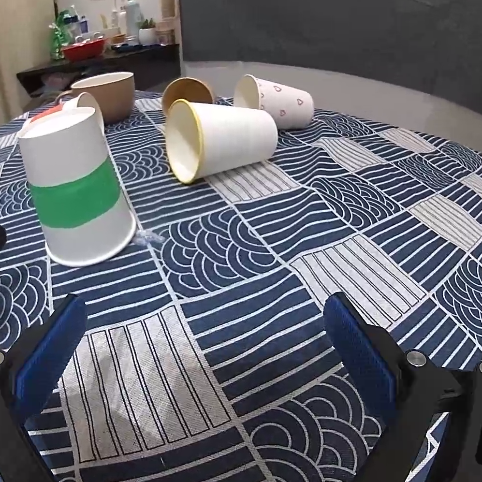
Question: Flicking between left and right images of a stereo camera here, which would appear to jump more: the yellow-rimmed cup at x=208, y=139 or the heart-print cup at x=292, y=106?
Answer: The yellow-rimmed cup

Question: If something moved straight from the lens to each object at the same pace, which trip, to the heart-print cup at x=292, y=106 or the yellow-rimmed cup at x=208, y=139, would be quicker?
Answer: The yellow-rimmed cup

